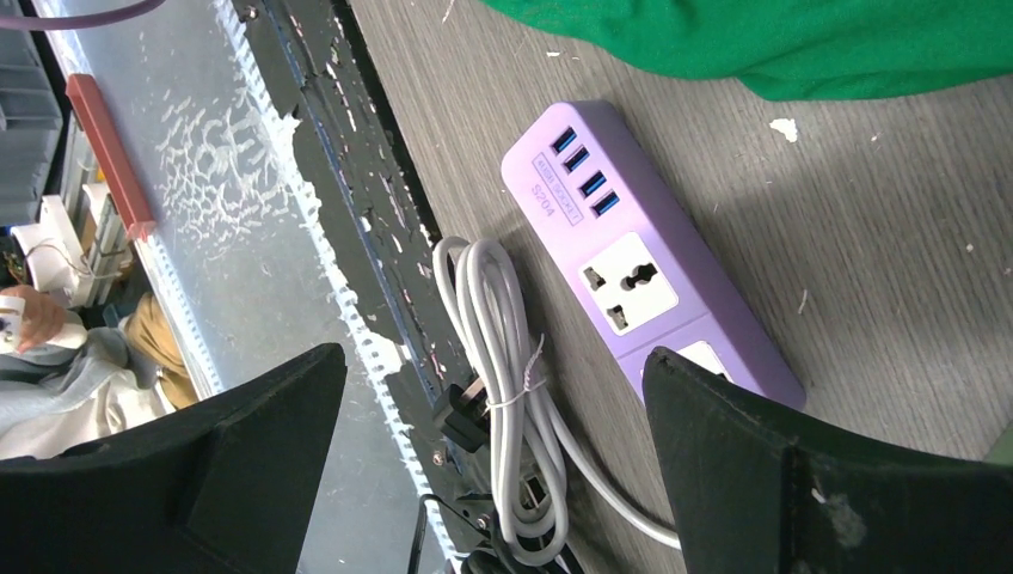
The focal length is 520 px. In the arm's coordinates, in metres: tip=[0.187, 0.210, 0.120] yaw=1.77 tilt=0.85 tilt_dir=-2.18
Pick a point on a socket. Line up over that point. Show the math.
Socket: at (652, 287)
Spot straight below the gripper: (618, 289)
Error right in the image ≈ 0.015 m
Error up in the image ≈ 0.003 m
Image right, in the arm's axes = (cos(yaw), sin(yaw)) = (cos(1.77), sin(1.77)) = (-0.198, 0.980)
Image up, in the arm's axes = (-sin(yaw), cos(yaw)) = (-0.980, -0.198)
Move = error right × image right + error up × image up = 0.015 × (-0.198, 0.980) + 0.003 × (-0.980, -0.198) = (-0.006, 0.014) m
Target = tip + move = (0.187, 0.210) + (-0.006, 0.014) = (0.181, 0.224) m
Distance to move = √((-0.006)² + 0.014²) = 0.015 m
Already lined up (within 0.02 m)? 0.015 < 0.02, so yes
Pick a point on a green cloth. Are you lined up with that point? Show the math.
Green cloth: at (806, 48)
Spot straight below the gripper: (618, 289)
Error right in the image ≈ 0.057 m
Error up in the image ≈ 0.085 m
Image right, in the arm's axes = (cos(yaw), sin(yaw)) = (cos(1.77), sin(1.77)) = (-0.198, 0.980)
Image up, in the arm's axes = (-sin(yaw), cos(yaw)) = (-0.980, -0.198)
Move = error right × image right + error up × image up = 0.057 × (-0.198, 0.980) + 0.085 × (-0.980, -0.198) = (-0.095, 0.039) m
Target = tip + move = (0.187, 0.210) + (-0.095, 0.039) = (0.092, 0.249) m
Distance to move = √((-0.095)² + 0.039²) = 0.103 m
Lined up (within 0.02 m)? 0.103 ≥ 0.02, so no
